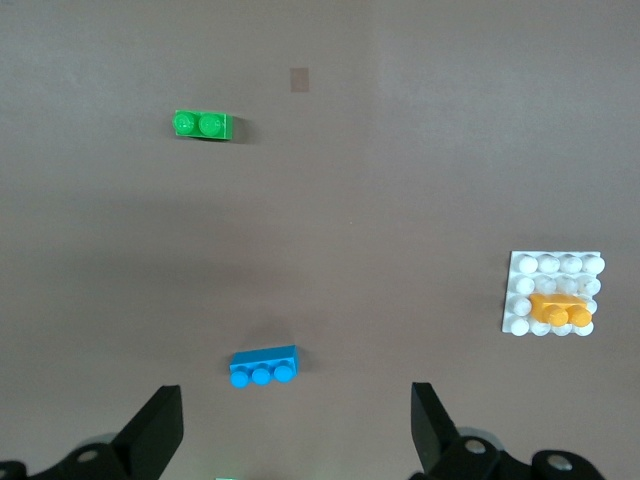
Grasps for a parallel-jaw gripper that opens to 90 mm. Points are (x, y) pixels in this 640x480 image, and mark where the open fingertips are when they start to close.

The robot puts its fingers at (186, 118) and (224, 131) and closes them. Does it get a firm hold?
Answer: No

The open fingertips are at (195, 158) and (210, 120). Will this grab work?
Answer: No

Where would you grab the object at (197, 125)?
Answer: [[206, 104], [206, 145]]

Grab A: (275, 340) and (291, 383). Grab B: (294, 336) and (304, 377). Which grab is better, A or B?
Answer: A

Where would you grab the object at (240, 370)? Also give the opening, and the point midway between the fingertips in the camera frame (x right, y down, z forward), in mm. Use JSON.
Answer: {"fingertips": [[264, 343], [274, 383]], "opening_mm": 70, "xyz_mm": [-80, 179, 579]}

